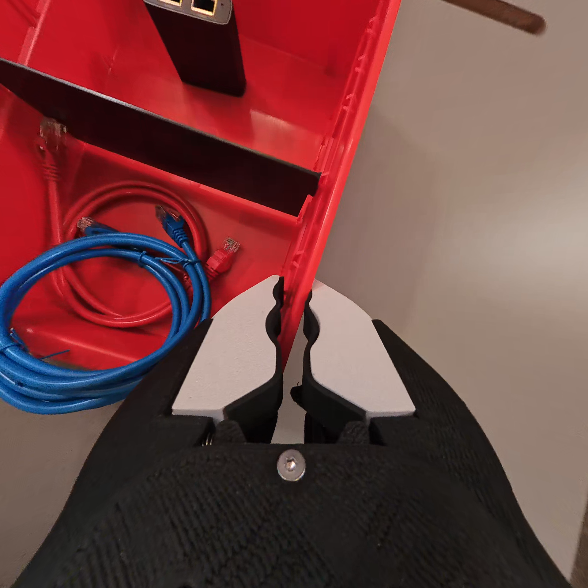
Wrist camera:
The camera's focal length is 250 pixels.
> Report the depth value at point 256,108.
Roughly 203 millimeters.
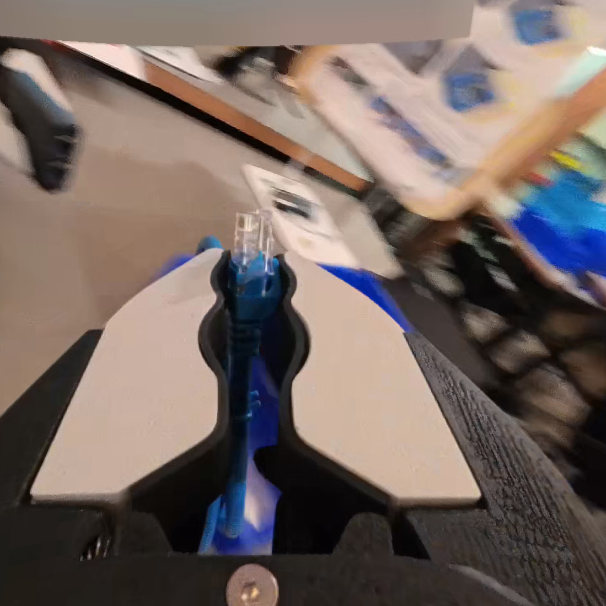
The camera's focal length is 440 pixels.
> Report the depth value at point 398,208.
Roughly 2740 millimeters.
